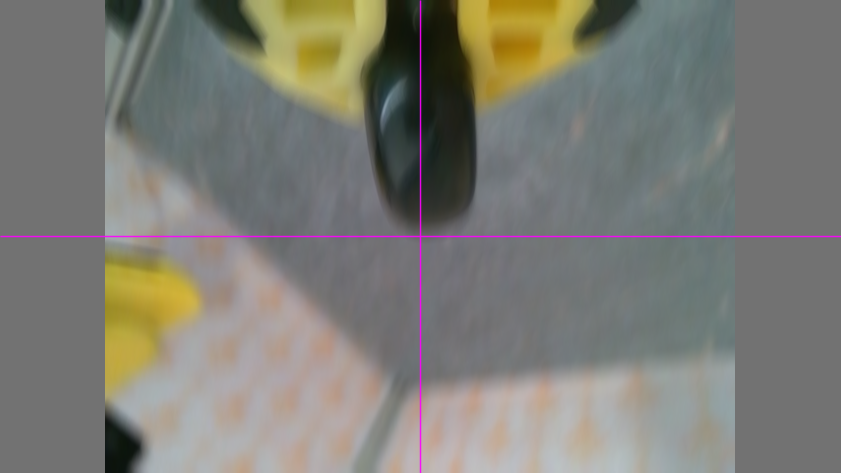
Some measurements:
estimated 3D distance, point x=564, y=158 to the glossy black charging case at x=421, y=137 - 35 cm
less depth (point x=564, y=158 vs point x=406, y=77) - point x=406, y=77
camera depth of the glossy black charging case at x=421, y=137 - 6 cm
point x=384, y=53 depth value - 6 cm
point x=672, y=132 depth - 33 cm
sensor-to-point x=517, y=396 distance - 64 cm
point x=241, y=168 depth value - 58 cm
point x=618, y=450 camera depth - 48 cm
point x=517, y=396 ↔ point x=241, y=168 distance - 57 cm
